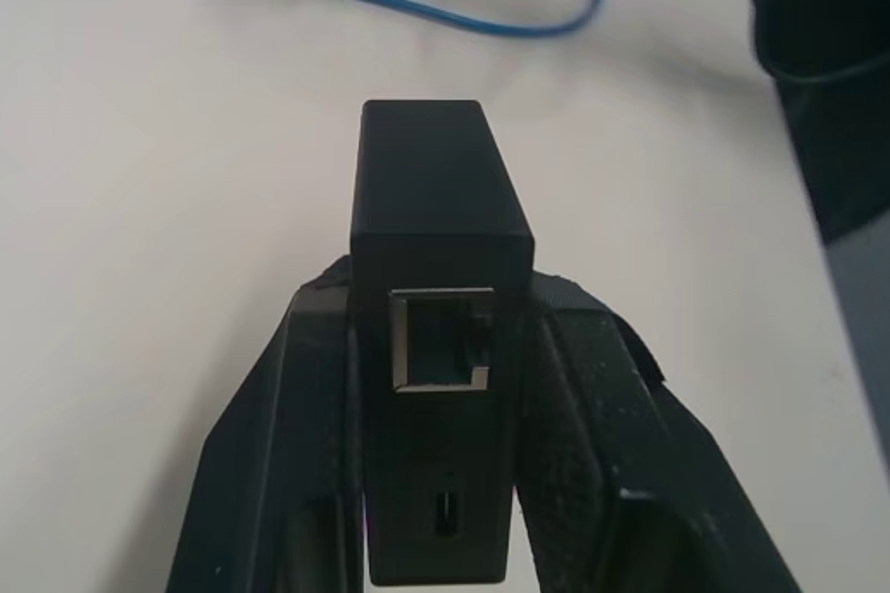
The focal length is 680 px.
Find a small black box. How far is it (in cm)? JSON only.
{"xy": [442, 237], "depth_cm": 7.2}
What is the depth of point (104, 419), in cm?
16.1
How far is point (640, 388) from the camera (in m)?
0.065
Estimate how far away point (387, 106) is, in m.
0.110
